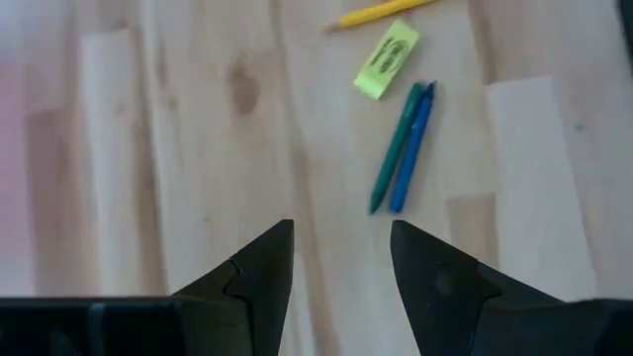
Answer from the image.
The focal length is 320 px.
Q: For this frame, decide whether the end effector is aligned with the yellow eraser at 385,59 to within 3.4 cm. Reply YES or NO.
A: NO
